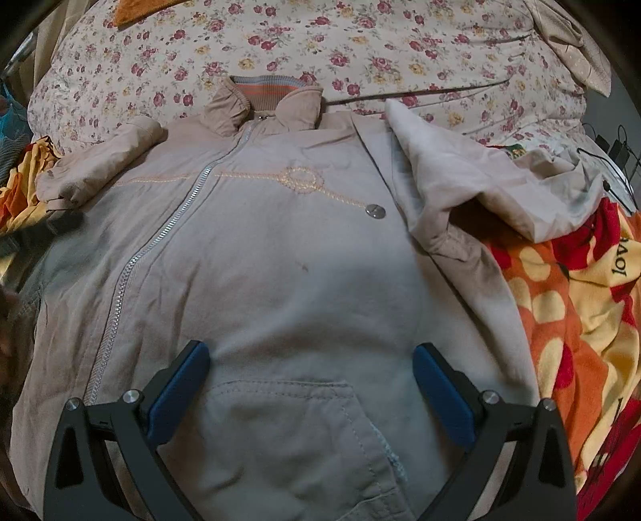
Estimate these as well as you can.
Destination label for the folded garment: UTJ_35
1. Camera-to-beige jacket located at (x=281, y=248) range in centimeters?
approximately 13.7 cm
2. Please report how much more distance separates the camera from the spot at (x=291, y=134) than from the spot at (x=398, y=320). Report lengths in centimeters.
approximately 12.7 cm
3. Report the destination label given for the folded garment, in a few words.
UTJ_35
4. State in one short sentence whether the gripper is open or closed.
The gripper is open.
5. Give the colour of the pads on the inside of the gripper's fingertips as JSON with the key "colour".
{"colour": "blue"}
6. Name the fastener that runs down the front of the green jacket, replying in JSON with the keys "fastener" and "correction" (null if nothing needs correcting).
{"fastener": "zipper", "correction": "the jacket is beige, not green"}
